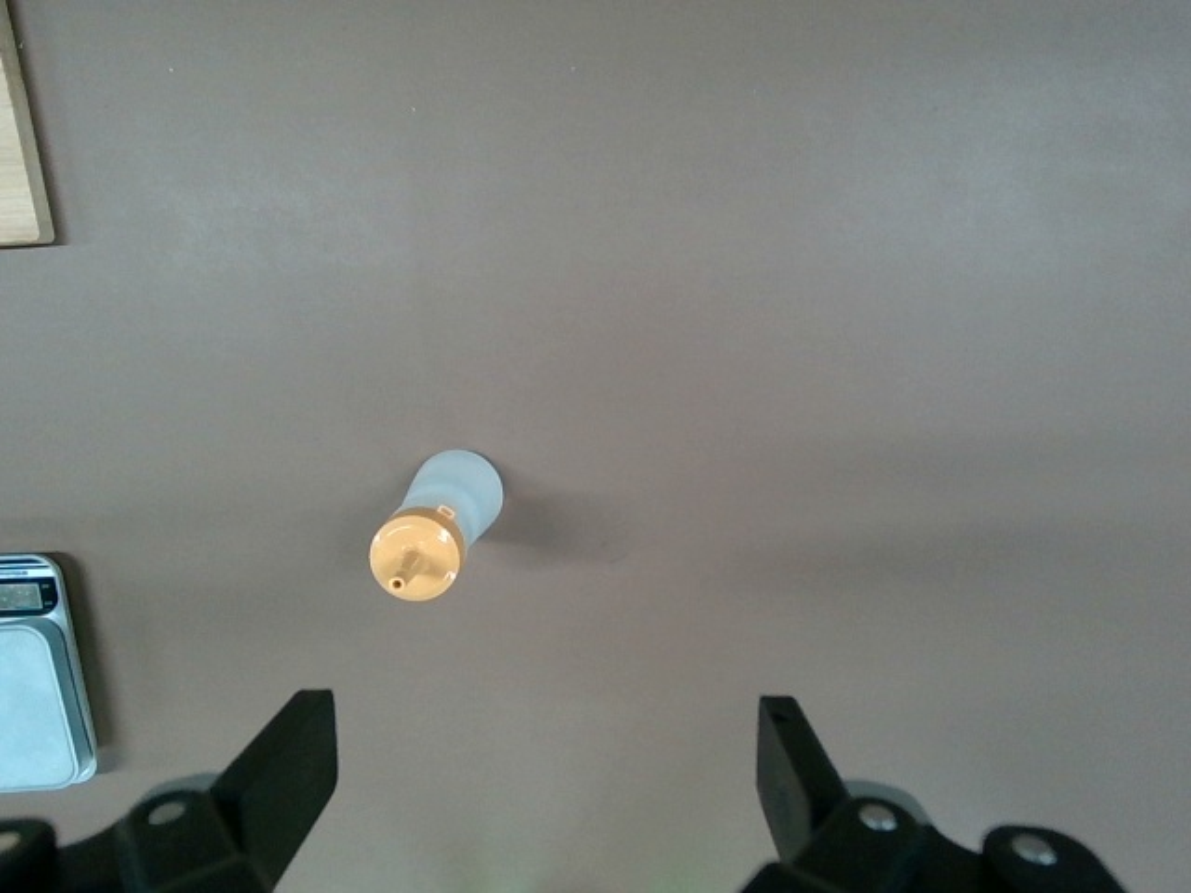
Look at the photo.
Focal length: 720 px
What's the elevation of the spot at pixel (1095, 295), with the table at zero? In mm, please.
0 mm

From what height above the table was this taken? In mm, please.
555 mm

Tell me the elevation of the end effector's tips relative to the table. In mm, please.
407 mm

